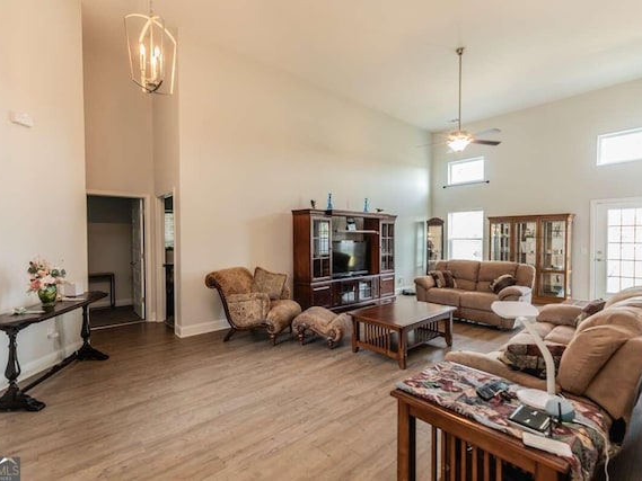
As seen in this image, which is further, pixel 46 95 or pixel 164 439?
pixel 46 95

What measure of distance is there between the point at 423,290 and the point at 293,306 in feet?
8.59

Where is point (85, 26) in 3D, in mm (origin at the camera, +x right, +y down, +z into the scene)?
(-3251, -2950, 4344)

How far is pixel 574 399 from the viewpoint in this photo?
190 cm

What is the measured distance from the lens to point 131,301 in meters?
6.55

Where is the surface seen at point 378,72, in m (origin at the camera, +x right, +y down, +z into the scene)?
(0.96, -2.85, 5.53)

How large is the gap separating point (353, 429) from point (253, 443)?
28.5 inches

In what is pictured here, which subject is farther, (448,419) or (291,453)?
(291,453)

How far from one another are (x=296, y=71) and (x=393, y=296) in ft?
15.5

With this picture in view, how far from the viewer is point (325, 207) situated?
6269mm

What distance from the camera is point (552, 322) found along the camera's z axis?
382 cm

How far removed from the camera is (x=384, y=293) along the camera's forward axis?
22.0 feet

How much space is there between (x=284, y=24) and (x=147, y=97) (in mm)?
2723

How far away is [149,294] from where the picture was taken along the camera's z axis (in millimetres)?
5285

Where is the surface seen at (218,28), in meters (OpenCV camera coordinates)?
(-1.39, -2.85, 4.31)

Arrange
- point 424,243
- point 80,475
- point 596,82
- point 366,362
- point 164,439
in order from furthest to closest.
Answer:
point 424,243, point 596,82, point 366,362, point 164,439, point 80,475

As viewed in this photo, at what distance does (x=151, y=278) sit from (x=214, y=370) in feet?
8.69

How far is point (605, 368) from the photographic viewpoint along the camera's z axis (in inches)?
73.4

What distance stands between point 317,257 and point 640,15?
202 inches

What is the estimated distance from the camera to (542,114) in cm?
702

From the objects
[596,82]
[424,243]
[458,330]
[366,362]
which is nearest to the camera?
[366,362]

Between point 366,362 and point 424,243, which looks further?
point 424,243

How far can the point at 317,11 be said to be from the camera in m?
3.92
